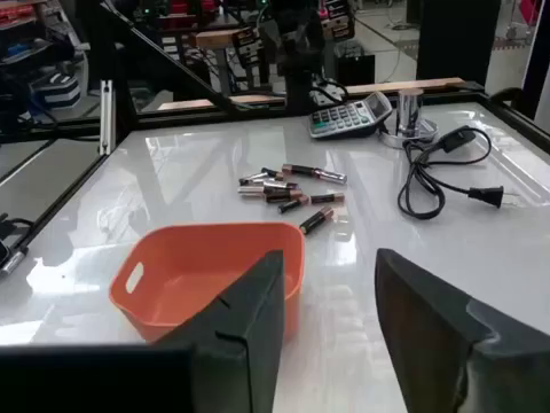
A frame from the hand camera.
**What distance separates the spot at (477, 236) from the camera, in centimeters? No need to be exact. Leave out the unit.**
38

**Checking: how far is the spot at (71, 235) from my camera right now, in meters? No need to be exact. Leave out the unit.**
0.48

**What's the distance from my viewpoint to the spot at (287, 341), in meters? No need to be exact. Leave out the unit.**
0.31

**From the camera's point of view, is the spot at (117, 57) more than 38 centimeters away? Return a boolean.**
True

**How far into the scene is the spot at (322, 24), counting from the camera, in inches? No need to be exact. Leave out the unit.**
22

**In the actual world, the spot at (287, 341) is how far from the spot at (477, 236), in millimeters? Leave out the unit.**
233

